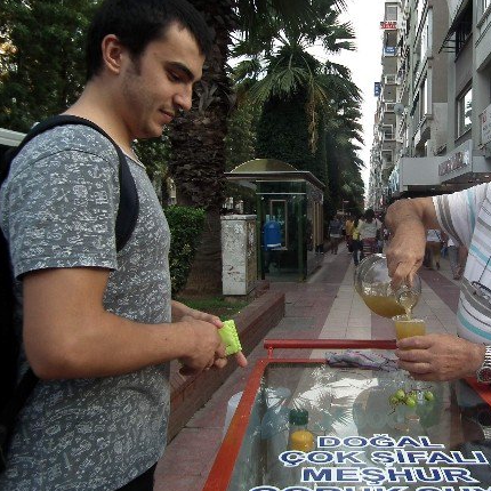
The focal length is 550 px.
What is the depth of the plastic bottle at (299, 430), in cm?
169.4
